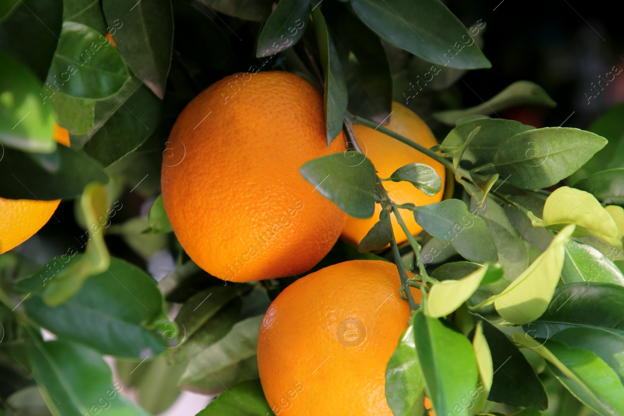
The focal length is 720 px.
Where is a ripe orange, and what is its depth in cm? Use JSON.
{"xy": [251, 177], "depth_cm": 31.2}
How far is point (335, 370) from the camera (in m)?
0.298
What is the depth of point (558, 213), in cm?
31.8
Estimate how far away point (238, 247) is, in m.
0.324
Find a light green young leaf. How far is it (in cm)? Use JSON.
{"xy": [534, 284], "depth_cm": 26.5}
